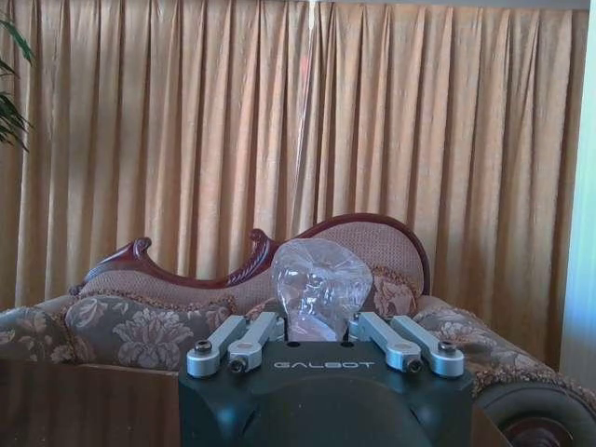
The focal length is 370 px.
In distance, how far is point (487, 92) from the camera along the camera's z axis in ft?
7.244

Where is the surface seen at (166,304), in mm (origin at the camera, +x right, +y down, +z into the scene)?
(-549, 343, 1564)

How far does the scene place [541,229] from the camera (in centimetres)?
217.5

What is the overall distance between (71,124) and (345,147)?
1.758 metres

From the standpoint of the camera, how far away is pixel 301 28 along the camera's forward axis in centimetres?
221.6

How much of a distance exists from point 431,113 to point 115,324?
6.733 feet

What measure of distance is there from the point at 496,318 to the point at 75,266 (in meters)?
2.683

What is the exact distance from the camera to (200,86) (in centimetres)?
226.9

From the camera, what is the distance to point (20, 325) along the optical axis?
4.470ft

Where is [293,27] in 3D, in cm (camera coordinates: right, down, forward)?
(0.0, -120.9, 221.3)

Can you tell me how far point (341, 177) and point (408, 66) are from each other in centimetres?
79.3

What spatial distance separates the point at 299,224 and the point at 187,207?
711 mm

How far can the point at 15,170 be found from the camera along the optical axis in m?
2.338

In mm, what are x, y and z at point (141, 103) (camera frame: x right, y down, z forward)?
(-967, -771, 2298)

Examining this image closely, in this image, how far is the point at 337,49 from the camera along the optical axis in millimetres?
2241

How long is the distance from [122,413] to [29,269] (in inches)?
95.45

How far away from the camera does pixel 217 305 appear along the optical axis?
5.073 ft

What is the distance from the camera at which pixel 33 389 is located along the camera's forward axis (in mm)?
487
